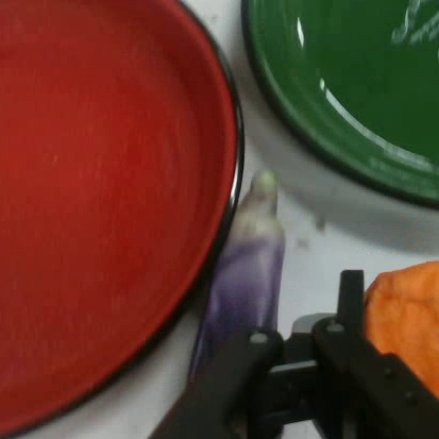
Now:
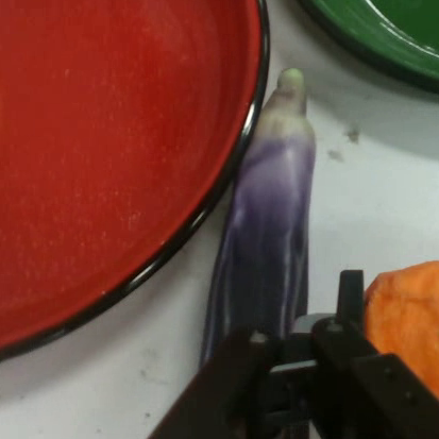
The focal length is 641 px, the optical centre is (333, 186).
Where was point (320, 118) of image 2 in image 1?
[290, 208]
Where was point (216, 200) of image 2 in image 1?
[193, 298]
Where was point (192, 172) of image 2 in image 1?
[172, 260]
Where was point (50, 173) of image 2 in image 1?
[41, 257]
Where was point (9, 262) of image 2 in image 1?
[2, 342]
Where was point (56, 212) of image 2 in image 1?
[46, 295]
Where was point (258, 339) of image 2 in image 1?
on the gripper
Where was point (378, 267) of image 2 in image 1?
hidden
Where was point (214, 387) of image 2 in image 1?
on the gripper
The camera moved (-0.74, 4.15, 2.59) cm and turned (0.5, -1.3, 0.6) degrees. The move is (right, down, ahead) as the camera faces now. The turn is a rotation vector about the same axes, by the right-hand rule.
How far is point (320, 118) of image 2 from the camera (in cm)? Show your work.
In image 1: (290, 208)
Lens distortion: small
With the camera's turn undone = (290, 208) rotated by (-0.5, 1.3, -0.6) degrees = (305, 214)
Shift in y = 214 − 118 = 96 px
Pixels from centre = 214 − 186 = 28 px
Depth = (focal length × move down − pixels from centre × move ahead) / shift = (641 × 4.15 − 28 × 2.59) / 96 = (2660.15 − 72.52) / 96 = 2587.63 / 96 = 27.0 cm
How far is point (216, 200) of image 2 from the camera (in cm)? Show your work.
In image 1: (193, 298)
Lens distortion: small
With the camera's turn undone = (193, 298) rotated by (-0.5, 1.3, -0.6) degrees = (209, 305)
Shift in y = 305 − 200 = 105 px
Pixels from centre = 305 − 186 = 119 px
Depth = (focal length × move down − pixels from centre × move ahead) / shift = (641 × 4.15 − 119 × 2.59) / 105 = (2660.15 − 308.21) / 105 = 2351.94 / 105 = 22.4 cm
